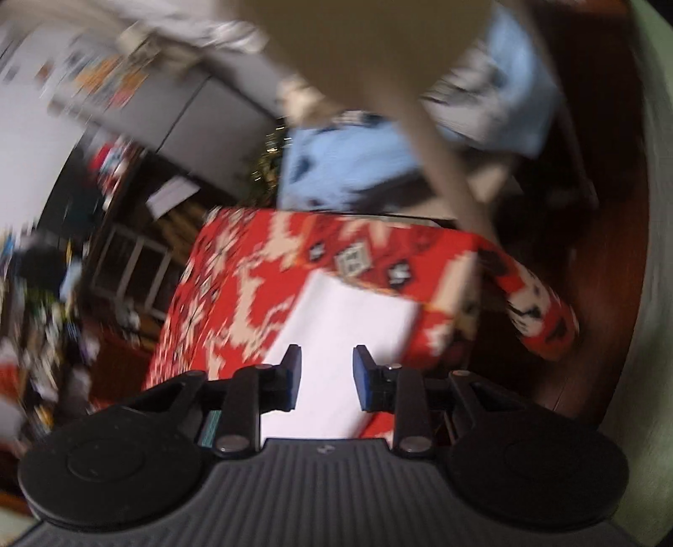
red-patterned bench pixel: (x=236, y=269)
